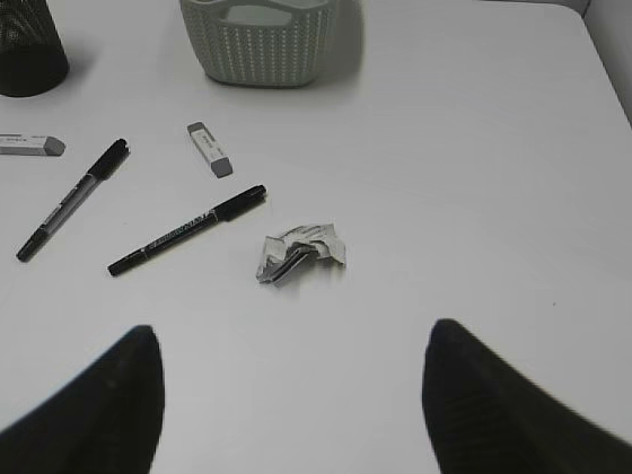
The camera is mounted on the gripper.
Q1. What is the projected distance from the fingertips to the black pen near (234, 208) along the approach direction?
[A] 1415 millimetres
[B] 673 millimetres
[C] 321 millimetres
[D] 2971 millimetres
A1. [C]

Q2. How far the fingers are from the eraser near (205, 143)?
[A] 394 millimetres
[B] 268 millimetres
[C] 577 millimetres
A2. [A]

Q3. so is the black pen near (234, 208) left of the tool tip or what
[A] No
[B] Yes
A3. [B]

